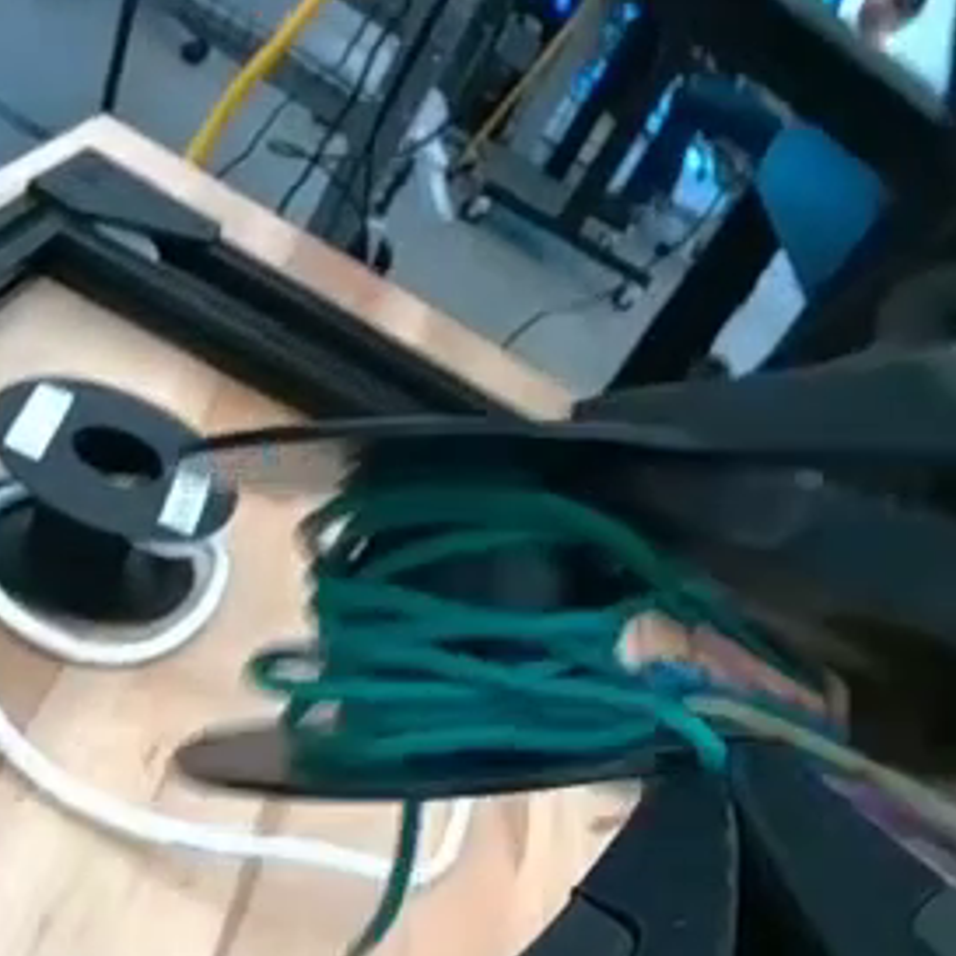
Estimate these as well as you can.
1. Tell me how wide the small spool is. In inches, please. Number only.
2.2
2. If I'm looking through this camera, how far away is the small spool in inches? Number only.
11.7
